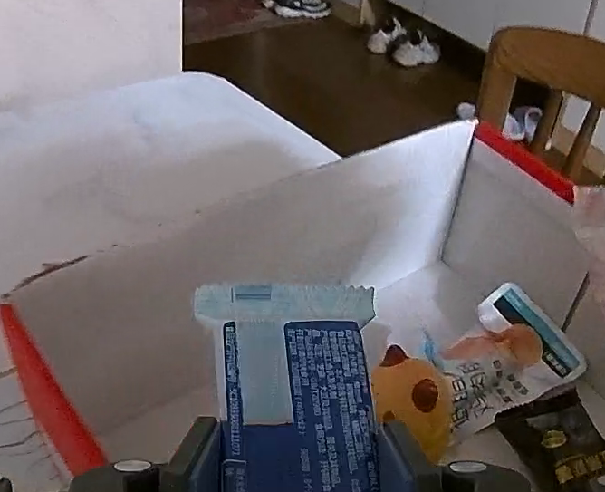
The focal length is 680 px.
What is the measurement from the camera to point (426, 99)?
230.0cm

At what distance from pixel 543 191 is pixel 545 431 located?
12.9cm

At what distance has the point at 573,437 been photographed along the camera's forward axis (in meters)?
0.308

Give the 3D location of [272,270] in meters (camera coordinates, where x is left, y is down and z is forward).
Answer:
(0.015, 0.012, 0.338)

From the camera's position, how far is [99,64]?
4.204ft

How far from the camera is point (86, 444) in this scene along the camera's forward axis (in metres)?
0.200

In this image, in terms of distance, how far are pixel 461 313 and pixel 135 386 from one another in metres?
0.205

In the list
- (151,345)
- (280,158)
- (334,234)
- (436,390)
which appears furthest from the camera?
(280,158)

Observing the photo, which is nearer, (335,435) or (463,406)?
(335,435)

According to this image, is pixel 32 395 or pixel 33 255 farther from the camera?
pixel 33 255

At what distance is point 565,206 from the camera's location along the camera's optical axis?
341 mm

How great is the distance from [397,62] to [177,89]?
203.3cm

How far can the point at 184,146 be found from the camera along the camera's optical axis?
0.534m

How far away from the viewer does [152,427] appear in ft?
1.075

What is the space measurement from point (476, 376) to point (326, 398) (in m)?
0.223

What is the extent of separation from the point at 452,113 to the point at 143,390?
2060mm

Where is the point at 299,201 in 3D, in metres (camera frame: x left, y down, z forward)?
(0.002, -0.021, 0.324)

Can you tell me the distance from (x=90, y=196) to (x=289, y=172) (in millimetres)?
152

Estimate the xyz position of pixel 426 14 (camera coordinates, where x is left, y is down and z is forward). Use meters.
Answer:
(-0.458, -0.863, 2.382)

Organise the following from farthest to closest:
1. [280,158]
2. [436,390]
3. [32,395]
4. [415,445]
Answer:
[280,158]
[436,390]
[32,395]
[415,445]

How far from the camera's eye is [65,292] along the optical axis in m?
0.259

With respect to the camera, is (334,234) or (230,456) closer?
(230,456)

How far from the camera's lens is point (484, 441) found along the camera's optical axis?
1.100ft
